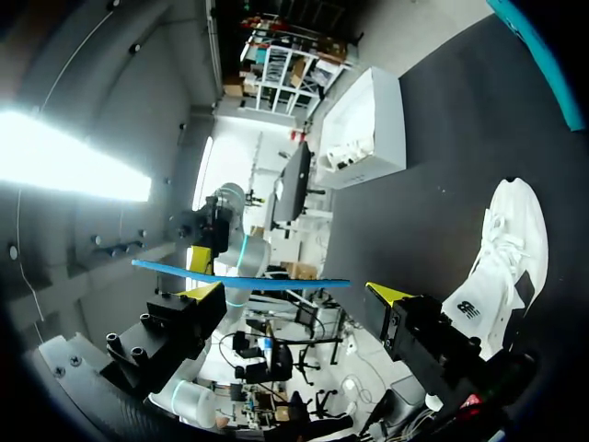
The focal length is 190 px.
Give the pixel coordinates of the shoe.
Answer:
[502,259]

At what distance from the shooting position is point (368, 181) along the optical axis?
0.550 m

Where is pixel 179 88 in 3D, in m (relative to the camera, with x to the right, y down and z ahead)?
(-2.634, -2.918, 3.118)

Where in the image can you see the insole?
[243,283]

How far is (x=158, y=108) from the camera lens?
2.662 metres

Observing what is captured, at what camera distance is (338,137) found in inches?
29.60

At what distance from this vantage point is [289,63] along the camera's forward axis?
2822 millimetres

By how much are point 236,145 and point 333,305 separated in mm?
4286

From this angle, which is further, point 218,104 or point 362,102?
point 218,104

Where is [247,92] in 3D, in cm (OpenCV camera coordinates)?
(-119.4, -304.8, 395.3)

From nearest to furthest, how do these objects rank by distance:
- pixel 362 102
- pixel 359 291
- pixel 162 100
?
1. pixel 359 291
2. pixel 362 102
3. pixel 162 100

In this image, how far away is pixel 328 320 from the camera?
1749 millimetres

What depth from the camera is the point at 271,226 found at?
2.945m

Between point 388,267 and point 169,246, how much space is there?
4.778 meters

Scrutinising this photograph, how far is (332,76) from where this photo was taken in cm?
279.7

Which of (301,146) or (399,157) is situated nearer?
(399,157)

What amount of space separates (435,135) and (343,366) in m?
2.153

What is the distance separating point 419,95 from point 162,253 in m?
4.657

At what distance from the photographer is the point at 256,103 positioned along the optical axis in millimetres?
4406
